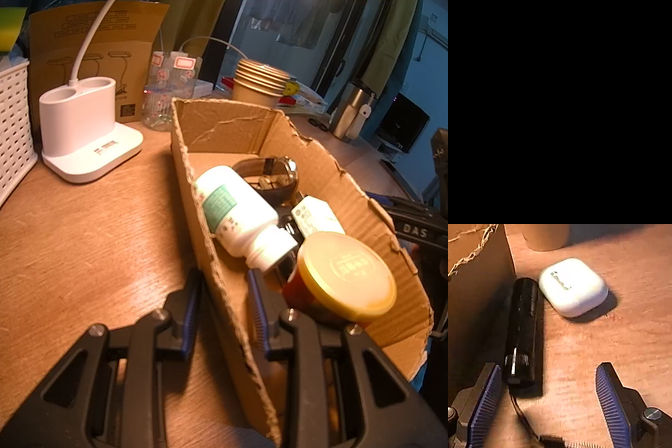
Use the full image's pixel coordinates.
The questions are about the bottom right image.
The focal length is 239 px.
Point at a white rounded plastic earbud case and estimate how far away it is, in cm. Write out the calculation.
Position in the image: (573, 286)
Opposite edges: (549, 302), (594, 271)
Size in the image = sqrt((594 - 549)^2 + (302 - 271)^2) = 55 px
Physical size: about 4.2 cm
Depth = focal length * physical size / size in the image = 239 * 4.2 / 55 = 18.3 cm
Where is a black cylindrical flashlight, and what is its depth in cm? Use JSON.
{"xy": [523, 331], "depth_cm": 15.7}
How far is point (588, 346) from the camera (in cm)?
16.1
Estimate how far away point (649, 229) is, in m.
0.249
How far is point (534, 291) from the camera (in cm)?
18.5
